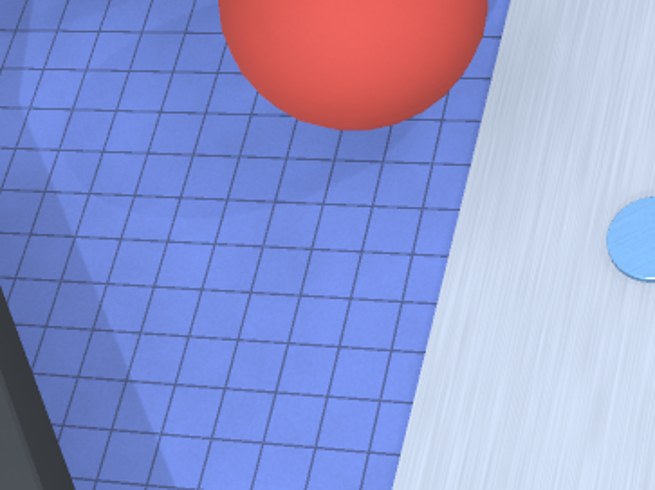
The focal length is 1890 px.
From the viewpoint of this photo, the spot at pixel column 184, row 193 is 0.445 metres away.
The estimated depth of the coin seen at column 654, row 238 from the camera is 0.398 metres.
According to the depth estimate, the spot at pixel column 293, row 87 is 0.405 metres from the camera.
